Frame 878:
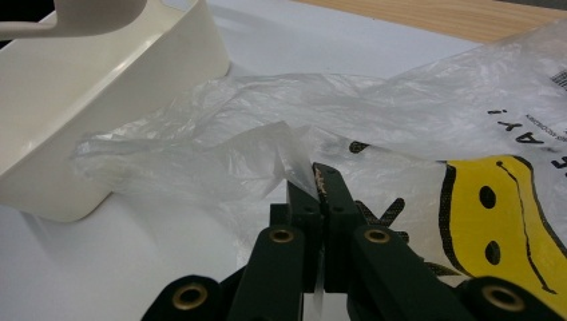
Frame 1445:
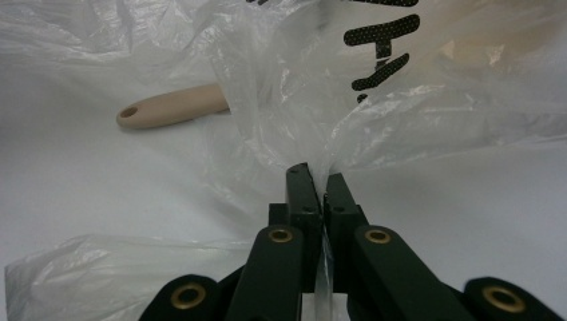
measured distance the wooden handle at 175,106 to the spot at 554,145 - 251mm
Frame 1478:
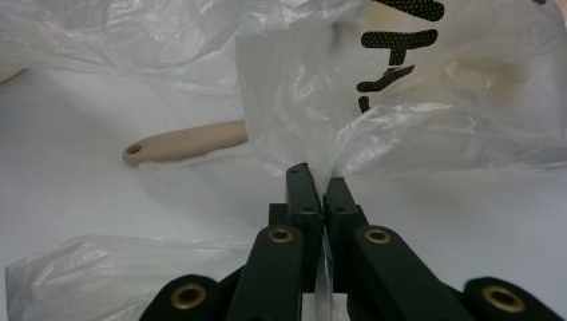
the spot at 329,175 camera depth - 104mm
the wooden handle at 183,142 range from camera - 218mm
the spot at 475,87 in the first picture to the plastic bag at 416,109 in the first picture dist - 56mm
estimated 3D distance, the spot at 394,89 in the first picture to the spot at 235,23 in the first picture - 246mm
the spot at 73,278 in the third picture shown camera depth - 170mm
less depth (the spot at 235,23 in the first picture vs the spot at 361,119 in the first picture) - The spot at 361,119 in the first picture
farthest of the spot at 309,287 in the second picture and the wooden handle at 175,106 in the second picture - The wooden handle at 175,106 in the second picture
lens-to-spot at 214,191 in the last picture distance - 213mm
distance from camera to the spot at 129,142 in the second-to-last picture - 202mm
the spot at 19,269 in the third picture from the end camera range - 277mm
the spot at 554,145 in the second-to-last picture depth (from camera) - 187mm
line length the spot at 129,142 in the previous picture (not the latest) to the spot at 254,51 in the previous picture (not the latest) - 113mm
